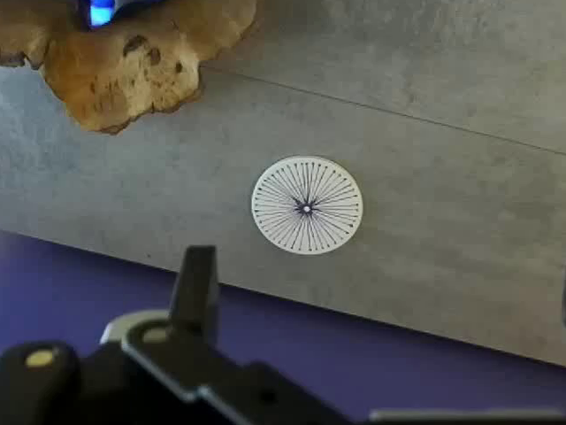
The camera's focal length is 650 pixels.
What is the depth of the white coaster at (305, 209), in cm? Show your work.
Physical size: about 10.4 cm
Edge pixels: (251, 202), (363, 208)
Apparent size = sqrt((363 - 251)^2 + (208 - 202)^2) = 112 px
Distance from the camera = focal length * physical size / apparent size = 650 * 10.4 / 112 = 60.4 cm
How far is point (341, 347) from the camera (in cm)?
66.5
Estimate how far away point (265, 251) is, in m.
0.648
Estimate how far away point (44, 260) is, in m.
0.671
